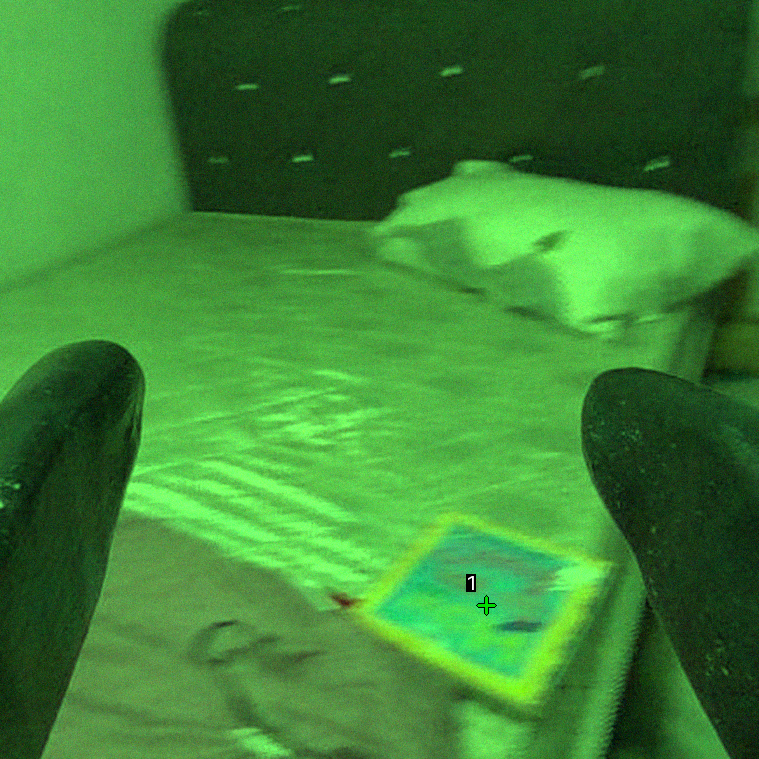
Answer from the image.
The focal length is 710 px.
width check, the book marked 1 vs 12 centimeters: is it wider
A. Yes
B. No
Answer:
A.
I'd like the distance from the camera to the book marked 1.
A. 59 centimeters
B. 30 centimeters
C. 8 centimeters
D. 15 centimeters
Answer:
A.
